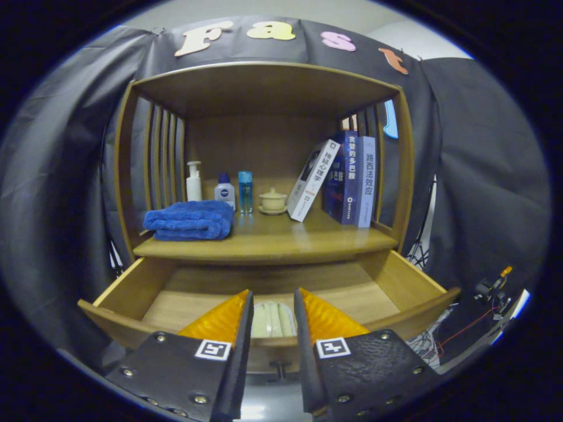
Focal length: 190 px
Is the surface at 297,252 nearer than 15 centimetres to the camera or not?
No
Is the wooden drawer located at 142,293 nearer than 10 centimetres to the camera or not?
No
Is the surface at 184,88 nearer than 20 centimetres to the camera or not?
No
Is the surface at 395,274 nearer than 50 centimetres to the camera or not?
Yes
Is the surface at 257,176 nearer than 40 centimetres to the camera or not?
No
Is the surface at 363,244 nearer than 73 centimetres to the camera or not?
Yes
The surface at 213,211 closer than 50 centimetres to the lens?
Yes
What distance is the surface at 190,199 from the camera at? No need to be exact. Spell it out.
Fifty-four centimetres
